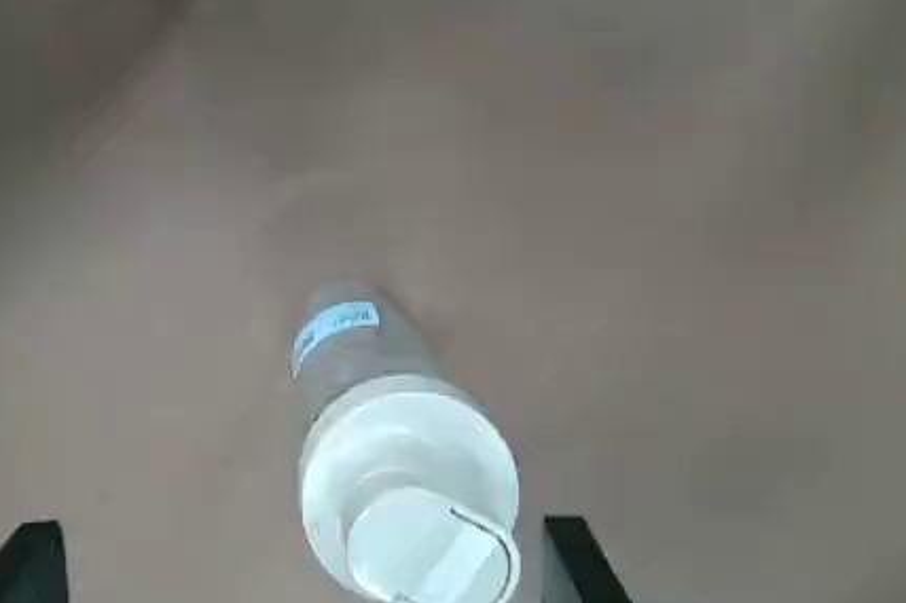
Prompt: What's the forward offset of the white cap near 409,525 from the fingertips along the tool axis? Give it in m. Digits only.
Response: 0.029

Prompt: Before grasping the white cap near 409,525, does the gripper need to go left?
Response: No.

